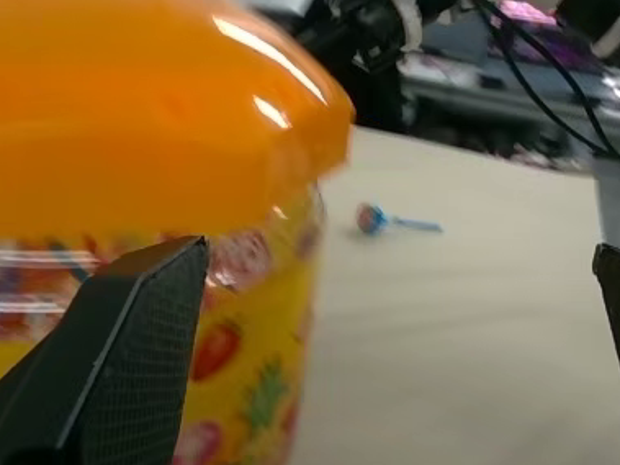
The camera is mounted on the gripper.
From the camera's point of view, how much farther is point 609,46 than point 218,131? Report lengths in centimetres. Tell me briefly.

That's about 27.1 centimetres.

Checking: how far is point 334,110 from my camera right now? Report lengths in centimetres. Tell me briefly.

15.9 centimetres.

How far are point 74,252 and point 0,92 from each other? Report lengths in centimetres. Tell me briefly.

Around 2.8 centimetres.

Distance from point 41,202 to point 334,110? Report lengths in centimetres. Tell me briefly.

7.5 centimetres or so.

